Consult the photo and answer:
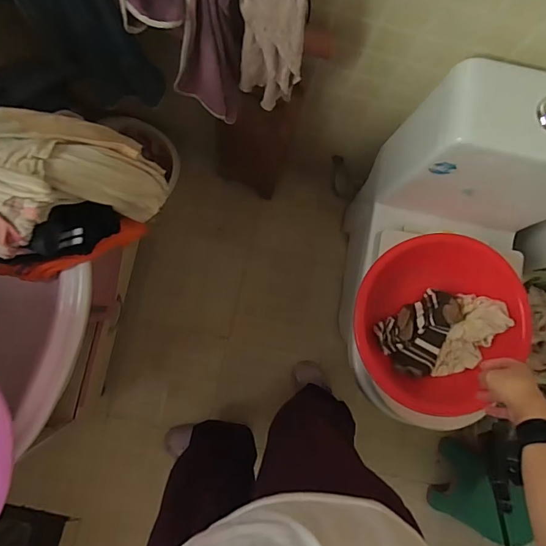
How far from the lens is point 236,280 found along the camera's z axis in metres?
1.283

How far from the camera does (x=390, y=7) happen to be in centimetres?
64.9

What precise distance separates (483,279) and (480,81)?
392mm

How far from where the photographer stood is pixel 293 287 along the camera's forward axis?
49.34 inches

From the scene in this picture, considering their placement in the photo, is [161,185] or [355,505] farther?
[161,185]

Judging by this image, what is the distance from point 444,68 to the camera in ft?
2.485

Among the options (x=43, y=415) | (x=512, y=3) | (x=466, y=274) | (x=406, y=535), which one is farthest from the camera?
(x=466, y=274)

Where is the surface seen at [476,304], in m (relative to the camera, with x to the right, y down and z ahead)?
(0.415, 0.063, 0.866)

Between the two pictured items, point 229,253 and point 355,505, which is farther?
point 229,253

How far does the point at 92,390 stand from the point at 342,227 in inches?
33.60

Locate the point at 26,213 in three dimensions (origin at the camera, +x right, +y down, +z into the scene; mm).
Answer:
(-270, -66, 461)

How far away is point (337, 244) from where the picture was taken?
49.45 inches

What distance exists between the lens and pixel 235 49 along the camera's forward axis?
2.119 ft

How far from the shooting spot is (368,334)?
84.1 centimetres

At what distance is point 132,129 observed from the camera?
1.193 meters

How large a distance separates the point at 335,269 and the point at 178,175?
0.538 meters

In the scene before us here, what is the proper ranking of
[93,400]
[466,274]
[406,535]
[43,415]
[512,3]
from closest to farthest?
[406,535], [43,415], [512,3], [466,274], [93,400]

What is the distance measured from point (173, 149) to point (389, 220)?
650 millimetres

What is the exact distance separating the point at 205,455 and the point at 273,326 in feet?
1.334

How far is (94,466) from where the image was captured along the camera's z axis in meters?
1.190

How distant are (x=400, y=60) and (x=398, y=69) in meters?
0.025

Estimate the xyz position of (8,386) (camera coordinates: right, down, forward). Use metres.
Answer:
(-0.493, 0.211, 0.793)
